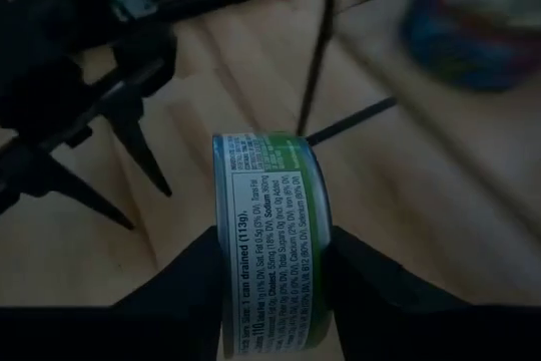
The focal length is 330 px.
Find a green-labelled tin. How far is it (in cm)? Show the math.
Pixel: (273, 241)
Edge pixels: (221, 245), (330, 239)
Size in the image = √((330 − 221)² + (245 − 239)²) = 109 px
True size ≈ 3.0 cm
Distance = focal length × true size ÷ size in the image = 330 × 3.0 ÷ 109 = 9.1 cm
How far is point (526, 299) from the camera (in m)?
0.264
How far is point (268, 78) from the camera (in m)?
0.381
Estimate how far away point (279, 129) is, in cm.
34.6
